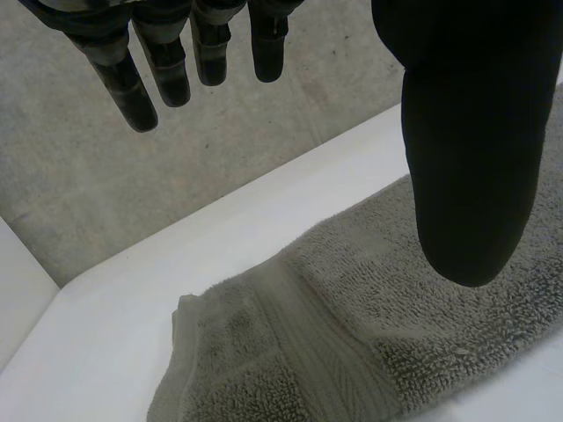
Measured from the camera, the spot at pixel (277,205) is 49.0 cm away.
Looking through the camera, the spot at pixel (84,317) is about 43.2 cm away.
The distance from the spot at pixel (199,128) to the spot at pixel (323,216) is 35.7 cm.
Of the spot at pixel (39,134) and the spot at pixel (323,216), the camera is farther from the spot at pixel (39,134).
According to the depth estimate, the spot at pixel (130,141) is 61.0 cm from the camera.
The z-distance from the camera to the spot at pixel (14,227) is 58.7 cm.
